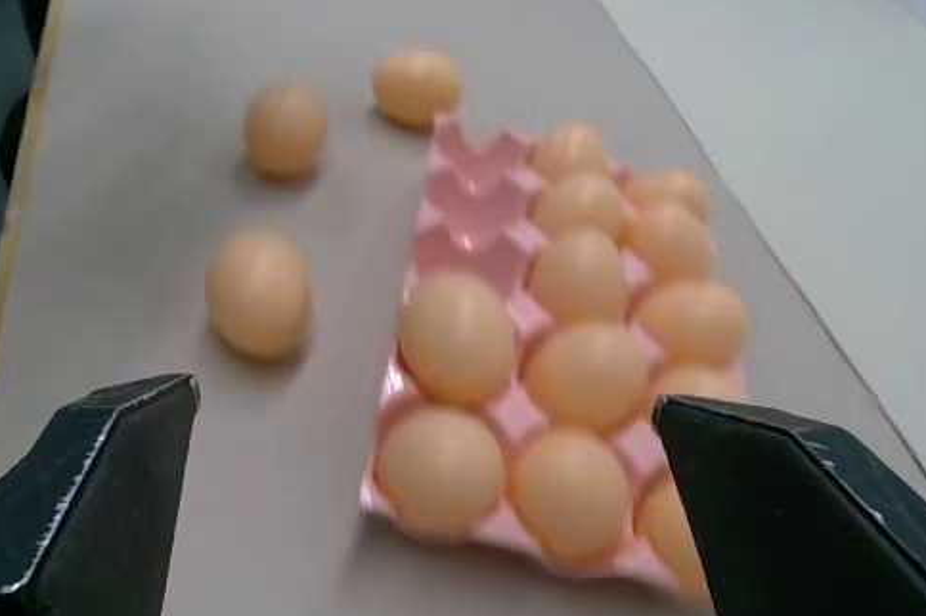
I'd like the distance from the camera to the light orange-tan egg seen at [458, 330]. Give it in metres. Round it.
0.25 m, roughly.
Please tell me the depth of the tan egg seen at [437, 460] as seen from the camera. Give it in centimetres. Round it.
Maybe 23 cm.
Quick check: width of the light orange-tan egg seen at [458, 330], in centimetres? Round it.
Best guess: 4 cm.
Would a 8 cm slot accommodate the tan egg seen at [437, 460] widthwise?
yes
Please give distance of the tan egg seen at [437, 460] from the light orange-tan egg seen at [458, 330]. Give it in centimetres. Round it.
My estimate is 5 cm.
